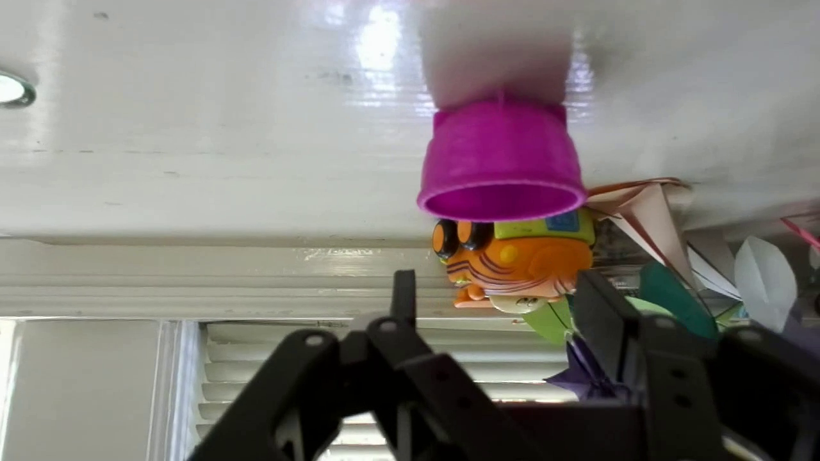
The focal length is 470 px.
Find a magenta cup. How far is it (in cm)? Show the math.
Position in the image: (502, 154)
Opposite edges: (424, 162), (575, 149)
Span in the image = √((575 - 424)² + (162 - 149)²) = 152 px
True span ≈ 5.0 cm
Distance from the camera = focal length · true span / span in the image = 470 · 5.0 / 152 = 15.5 cm
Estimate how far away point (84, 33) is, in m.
0.125
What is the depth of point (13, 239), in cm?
45.2
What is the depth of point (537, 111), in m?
0.154
